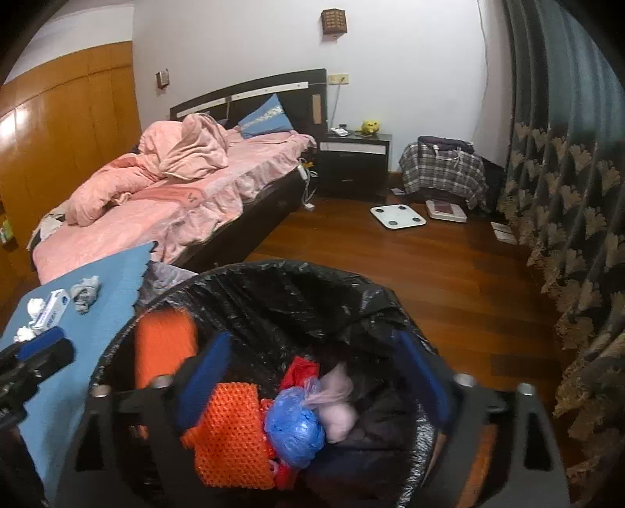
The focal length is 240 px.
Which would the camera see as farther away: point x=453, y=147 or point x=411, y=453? point x=453, y=147
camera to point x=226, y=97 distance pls ~181.2 centimetres
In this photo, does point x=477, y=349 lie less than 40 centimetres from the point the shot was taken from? no
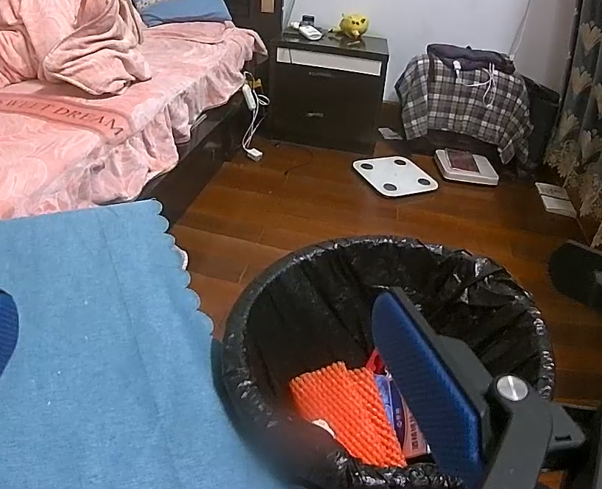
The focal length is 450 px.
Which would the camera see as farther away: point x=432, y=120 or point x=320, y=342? point x=432, y=120
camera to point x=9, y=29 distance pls ~106.2 centimetres
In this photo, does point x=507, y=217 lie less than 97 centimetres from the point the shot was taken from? no
